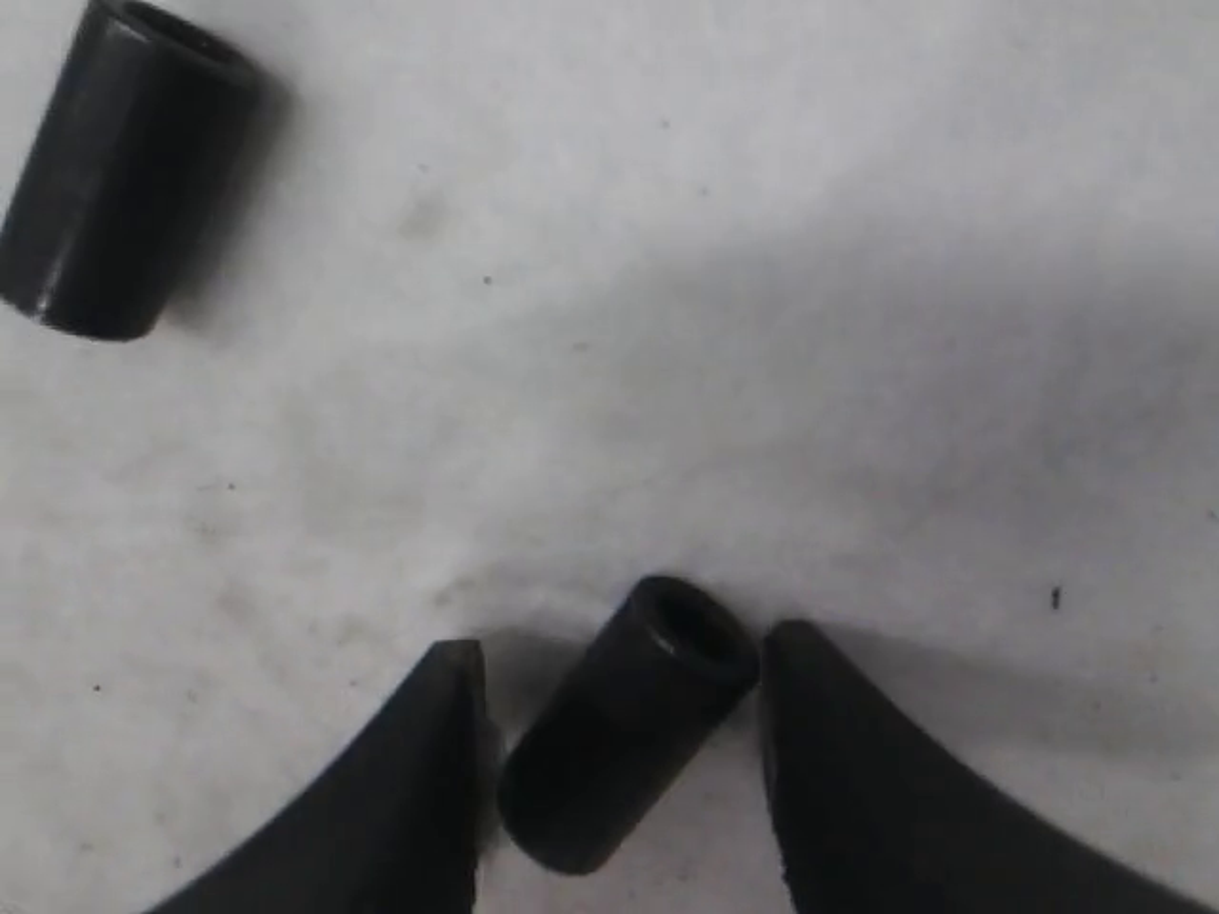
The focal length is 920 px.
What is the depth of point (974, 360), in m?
0.10
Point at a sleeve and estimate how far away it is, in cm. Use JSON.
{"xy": [627, 732], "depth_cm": 10.8}
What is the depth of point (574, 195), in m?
0.10
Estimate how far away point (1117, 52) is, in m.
0.09
